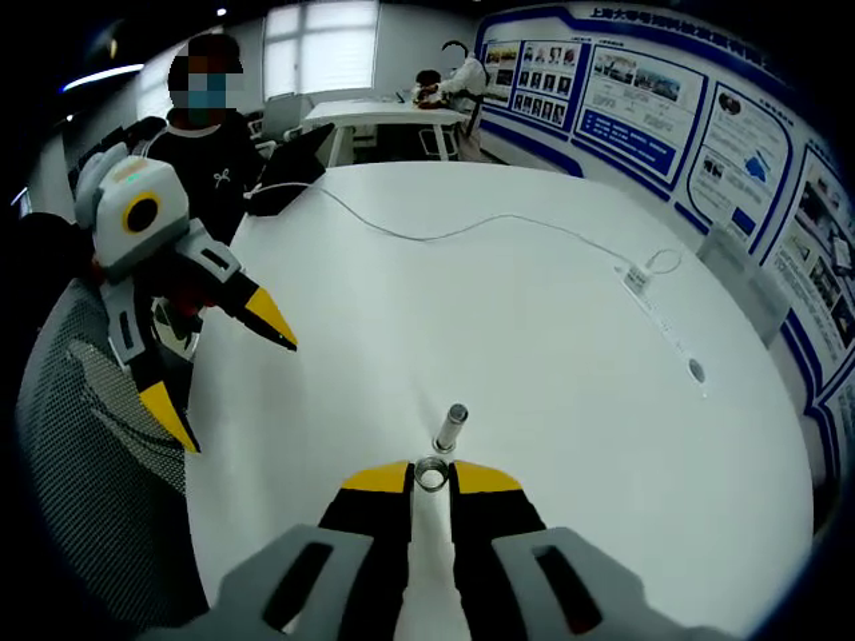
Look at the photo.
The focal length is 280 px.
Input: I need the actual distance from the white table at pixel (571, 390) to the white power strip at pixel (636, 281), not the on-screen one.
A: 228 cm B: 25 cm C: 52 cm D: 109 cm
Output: B
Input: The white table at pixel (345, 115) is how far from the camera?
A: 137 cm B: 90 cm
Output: A
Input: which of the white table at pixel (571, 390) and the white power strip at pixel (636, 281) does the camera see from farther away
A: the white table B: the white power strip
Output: B
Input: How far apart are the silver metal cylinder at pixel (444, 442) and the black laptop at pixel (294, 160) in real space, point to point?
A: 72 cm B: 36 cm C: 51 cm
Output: C
